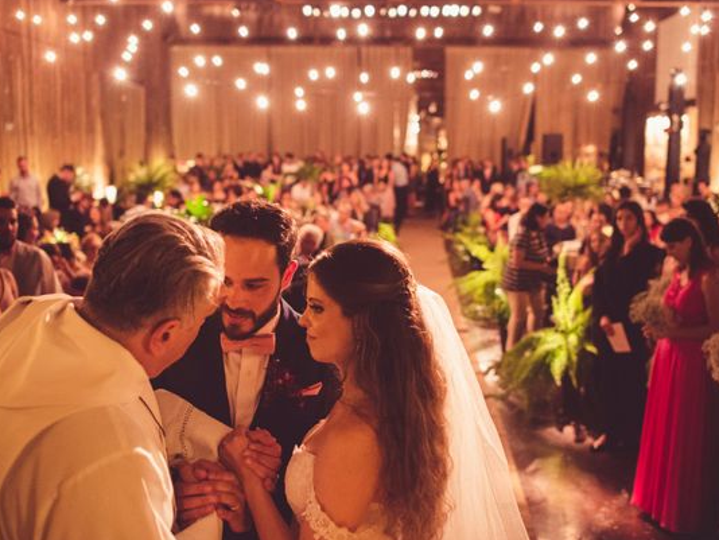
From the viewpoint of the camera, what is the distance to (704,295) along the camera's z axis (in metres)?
4.47

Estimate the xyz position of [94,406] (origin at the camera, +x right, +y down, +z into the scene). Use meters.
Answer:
(-0.42, 0.22, 1.36)

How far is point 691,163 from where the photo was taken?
16.9 meters

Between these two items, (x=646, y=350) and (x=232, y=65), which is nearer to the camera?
(x=646, y=350)

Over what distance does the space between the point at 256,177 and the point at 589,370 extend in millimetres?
15748

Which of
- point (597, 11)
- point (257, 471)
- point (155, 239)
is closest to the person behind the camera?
point (155, 239)

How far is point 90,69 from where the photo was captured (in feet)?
56.5

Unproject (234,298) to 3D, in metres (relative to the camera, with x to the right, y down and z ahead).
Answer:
(-0.33, 0.07, 2.23)

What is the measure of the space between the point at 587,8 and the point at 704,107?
7.09 metres

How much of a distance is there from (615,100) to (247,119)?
10120mm

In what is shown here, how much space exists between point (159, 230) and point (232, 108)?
73.7ft

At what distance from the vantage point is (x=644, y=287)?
18.3 ft

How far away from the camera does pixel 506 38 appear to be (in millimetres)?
22395

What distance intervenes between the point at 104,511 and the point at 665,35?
65.1 ft

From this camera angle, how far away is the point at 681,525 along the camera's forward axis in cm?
460

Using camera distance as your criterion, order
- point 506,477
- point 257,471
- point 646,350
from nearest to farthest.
point 257,471
point 506,477
point 646,350

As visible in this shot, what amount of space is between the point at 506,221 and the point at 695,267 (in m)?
7.40

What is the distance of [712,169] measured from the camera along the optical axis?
15459 mm

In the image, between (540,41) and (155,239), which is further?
(540,41)

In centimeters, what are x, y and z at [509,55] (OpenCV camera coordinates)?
(406, -579, 2250)

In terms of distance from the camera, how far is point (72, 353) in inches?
55.4

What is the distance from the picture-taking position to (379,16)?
22.2 metres
